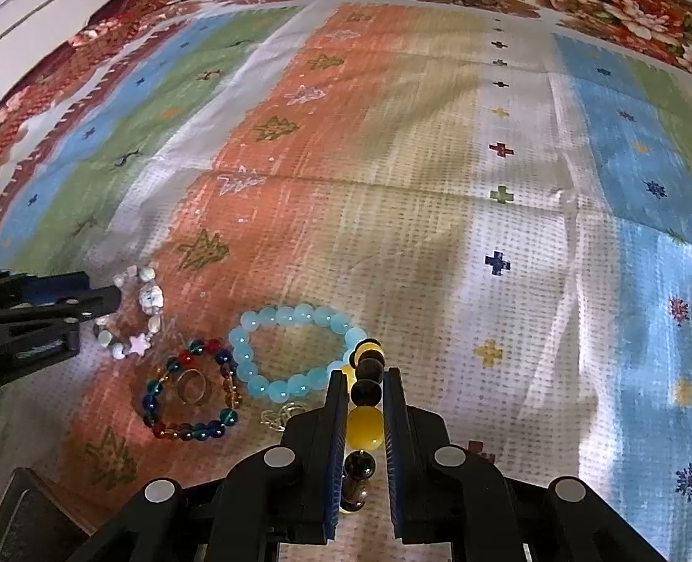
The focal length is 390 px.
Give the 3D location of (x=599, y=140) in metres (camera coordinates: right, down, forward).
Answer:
(0.227, -0.130, 0.279)

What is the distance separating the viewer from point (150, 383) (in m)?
0.20

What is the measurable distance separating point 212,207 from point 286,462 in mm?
239

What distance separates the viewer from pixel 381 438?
0.351ft

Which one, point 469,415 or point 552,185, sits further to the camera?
point 552,185

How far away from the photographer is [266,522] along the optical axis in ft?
0.20

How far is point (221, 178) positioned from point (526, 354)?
0.25 metres

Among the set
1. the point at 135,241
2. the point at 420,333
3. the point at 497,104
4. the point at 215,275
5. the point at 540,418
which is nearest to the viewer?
the point at 540,418

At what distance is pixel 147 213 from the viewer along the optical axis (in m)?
0.28

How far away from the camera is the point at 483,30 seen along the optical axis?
1.366ft

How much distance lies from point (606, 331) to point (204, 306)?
0.803 ft

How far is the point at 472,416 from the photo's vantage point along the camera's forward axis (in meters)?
0.18

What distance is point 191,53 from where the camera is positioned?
0.46 m

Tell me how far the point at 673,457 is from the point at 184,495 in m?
0.24

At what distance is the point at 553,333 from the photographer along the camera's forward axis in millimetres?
194

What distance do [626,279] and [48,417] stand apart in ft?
1.29

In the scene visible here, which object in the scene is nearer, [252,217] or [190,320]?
[190,320]

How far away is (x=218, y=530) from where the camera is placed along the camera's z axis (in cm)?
5.6

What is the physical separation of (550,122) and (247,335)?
30.8 cm

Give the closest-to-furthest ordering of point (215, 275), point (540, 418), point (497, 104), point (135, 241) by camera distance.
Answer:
point (540, 418) < point (215, 275) < point (135, 241) < point (497, 104)

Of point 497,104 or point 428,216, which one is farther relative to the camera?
point 497,104

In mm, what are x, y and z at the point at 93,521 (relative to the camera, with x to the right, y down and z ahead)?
(-150, 137, 157)

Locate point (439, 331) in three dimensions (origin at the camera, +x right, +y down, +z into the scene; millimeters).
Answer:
(50, 27, 204)
